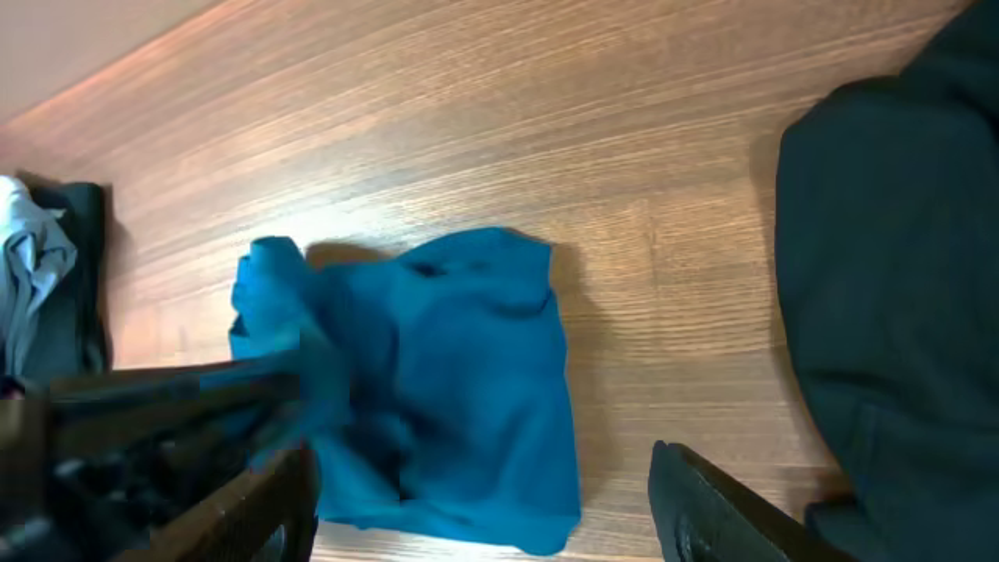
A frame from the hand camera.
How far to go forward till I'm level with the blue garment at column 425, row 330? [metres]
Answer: 0.208m.
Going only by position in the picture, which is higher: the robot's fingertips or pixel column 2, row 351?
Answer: Pixel column 2, row 351.
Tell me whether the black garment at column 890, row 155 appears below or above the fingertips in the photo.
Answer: Above.
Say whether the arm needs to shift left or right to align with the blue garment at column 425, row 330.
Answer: Left.
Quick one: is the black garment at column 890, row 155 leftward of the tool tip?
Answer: No.
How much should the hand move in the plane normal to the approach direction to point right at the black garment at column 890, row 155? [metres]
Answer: Right 0.191m and up 0.025m.
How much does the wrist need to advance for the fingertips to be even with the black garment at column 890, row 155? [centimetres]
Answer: 17.5cm.
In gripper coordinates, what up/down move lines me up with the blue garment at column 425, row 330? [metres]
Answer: Down 0.092m.
